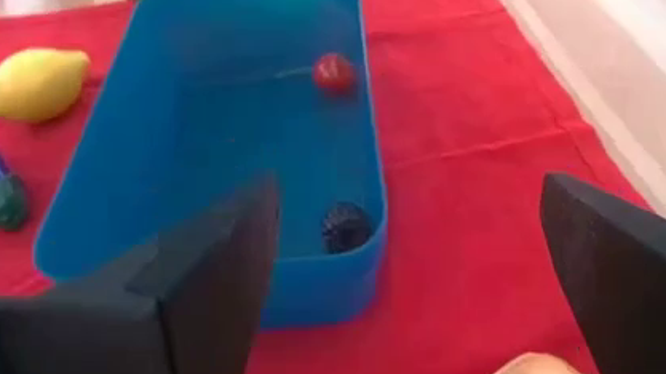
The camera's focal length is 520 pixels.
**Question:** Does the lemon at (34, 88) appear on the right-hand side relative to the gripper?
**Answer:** No.

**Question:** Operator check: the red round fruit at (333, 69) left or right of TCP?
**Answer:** Left.

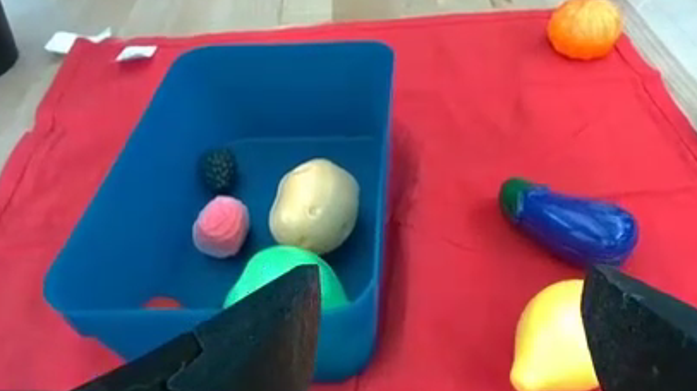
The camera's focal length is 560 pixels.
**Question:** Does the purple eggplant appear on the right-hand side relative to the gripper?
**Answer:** Yes.

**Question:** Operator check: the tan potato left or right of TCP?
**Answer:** Left.

